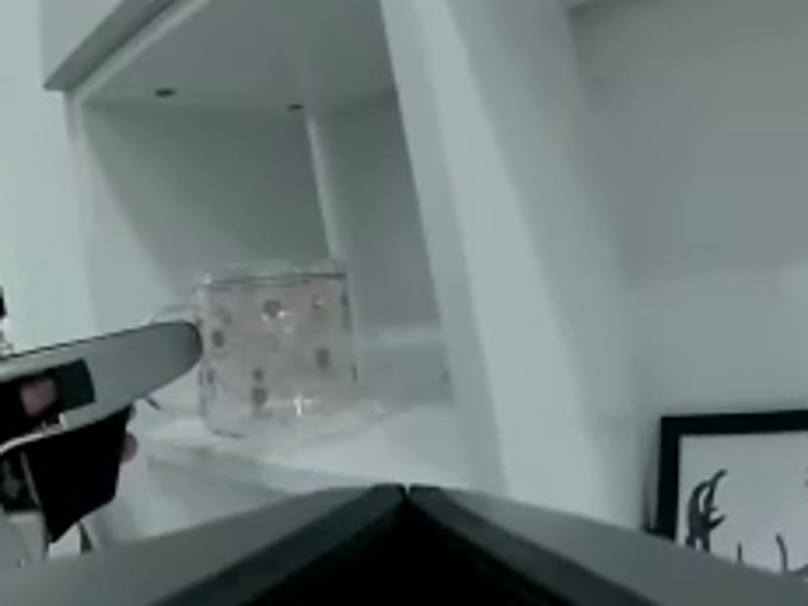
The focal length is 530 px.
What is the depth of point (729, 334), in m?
0.345
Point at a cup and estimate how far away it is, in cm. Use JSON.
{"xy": [274, 345], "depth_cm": 26.4}
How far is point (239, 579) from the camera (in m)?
0.062
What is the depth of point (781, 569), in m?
0.267
